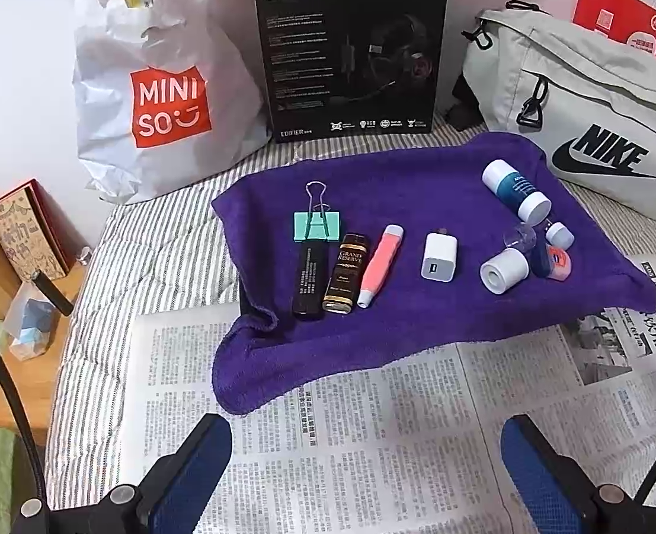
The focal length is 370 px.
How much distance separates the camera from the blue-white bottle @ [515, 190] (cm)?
32 cm
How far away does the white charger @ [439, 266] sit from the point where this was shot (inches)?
11 in
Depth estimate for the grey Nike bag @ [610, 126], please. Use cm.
31 cm
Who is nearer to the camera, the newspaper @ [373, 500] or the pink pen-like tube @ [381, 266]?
The newspaper
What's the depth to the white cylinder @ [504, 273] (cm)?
26 cm
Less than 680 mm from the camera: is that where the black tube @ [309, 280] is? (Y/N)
Y
